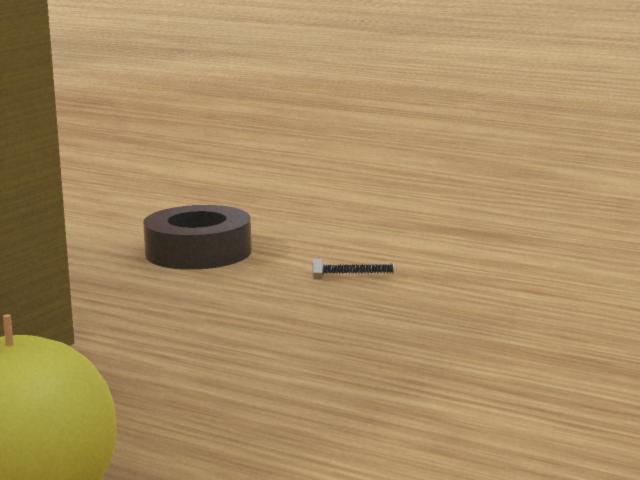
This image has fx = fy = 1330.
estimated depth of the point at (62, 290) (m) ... 0.585
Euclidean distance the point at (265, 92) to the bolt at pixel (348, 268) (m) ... 0.510
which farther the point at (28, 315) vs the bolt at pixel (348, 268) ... bolt at pixel (348, 268)
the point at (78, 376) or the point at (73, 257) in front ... point at (78, 376)
